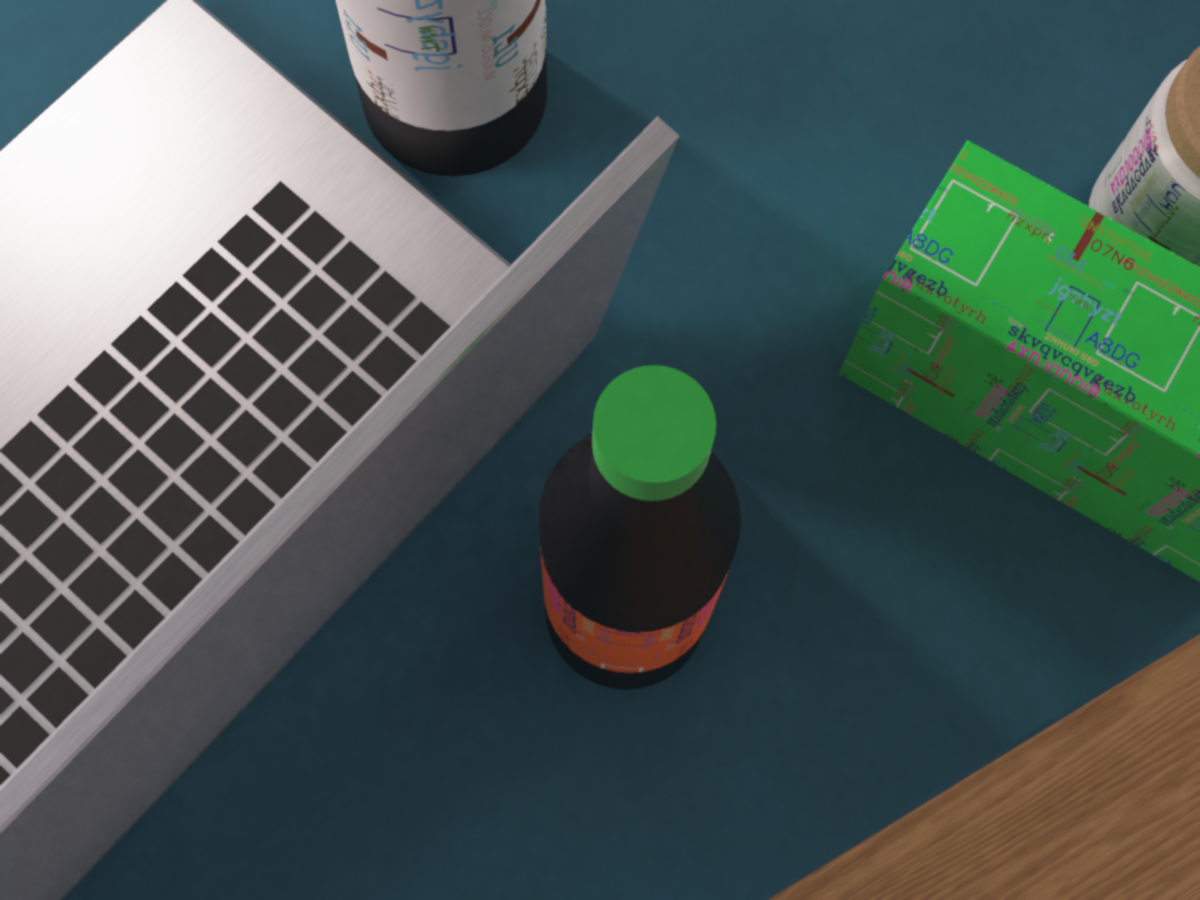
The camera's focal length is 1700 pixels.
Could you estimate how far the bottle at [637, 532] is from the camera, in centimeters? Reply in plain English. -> It's about 45.6 centimetres away.
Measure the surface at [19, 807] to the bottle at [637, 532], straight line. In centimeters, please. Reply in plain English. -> approx 16.9 centimetres
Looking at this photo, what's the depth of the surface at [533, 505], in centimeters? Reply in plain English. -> The depth is 64.7 centimetres.
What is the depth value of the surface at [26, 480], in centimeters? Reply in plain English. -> Roughly 63.4 centimetres.
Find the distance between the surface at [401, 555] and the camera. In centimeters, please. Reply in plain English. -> Close to 64.1 centimetres.
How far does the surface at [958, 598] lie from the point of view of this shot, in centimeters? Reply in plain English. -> Around 63.9 centimetres.
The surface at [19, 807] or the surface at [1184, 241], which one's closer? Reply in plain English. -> The closer one is the surface at [19, 807].
